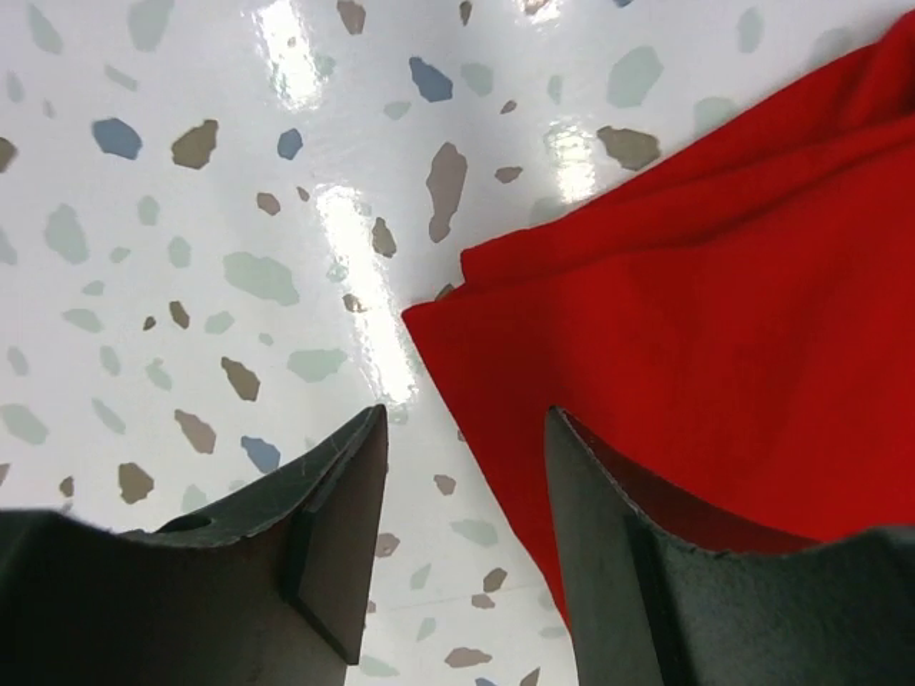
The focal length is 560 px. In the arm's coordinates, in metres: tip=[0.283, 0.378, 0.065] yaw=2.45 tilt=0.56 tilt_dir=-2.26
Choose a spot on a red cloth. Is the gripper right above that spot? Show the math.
Red cloth: at (716, 313)
Where the gripper would land: (465, 359)
Error right in the picture ≈ 0.081 m
Error up in the picture ≈ 0.019 m
Picture right, in the arm's axes = (cos(yaw), sin(yaw)) = (cos(2.45), sin(2.45)) = (-0.770, 0.638)
Picture up, in the arm's axes = (-sin(yaw), cos(yaw)) = (-0.638, -0.770)
Move = error right · picture right + error up · picture up = 0.081 · (-0.770, 0.638) + 0.019 · (-0.638, -0.770) = (-0.074, 0.037) m
Goal = tip + move = (0.283, 0.378) + (-0.074, 0.037) = (0.209, 0.415) m
Distance to move = √((-0.074)² + 0.037²) = 0.083 m
Lined up (within 0.02 m)? 0.083 ≥ 0.02, so no
